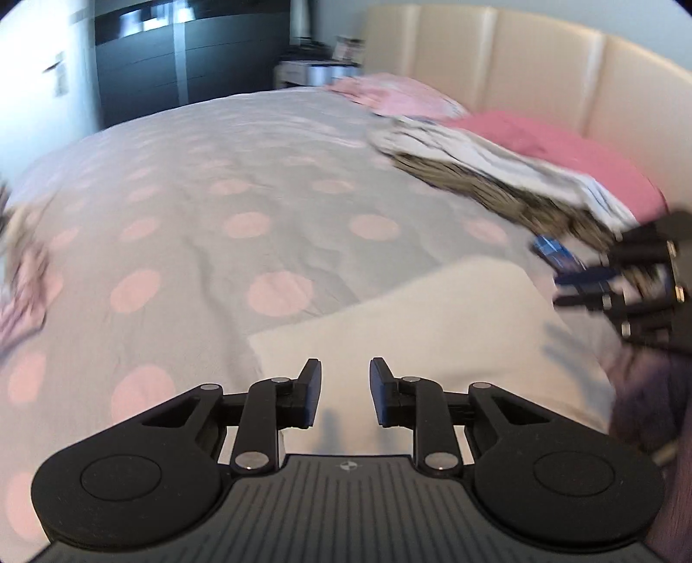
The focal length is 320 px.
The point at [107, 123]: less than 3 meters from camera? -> Yes
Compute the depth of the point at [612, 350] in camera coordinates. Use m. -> 0.306 meters
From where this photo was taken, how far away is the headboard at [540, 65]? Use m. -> 0.782 meters
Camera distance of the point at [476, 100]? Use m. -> 1.098 meters
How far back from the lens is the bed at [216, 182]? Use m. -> 0.550 meters
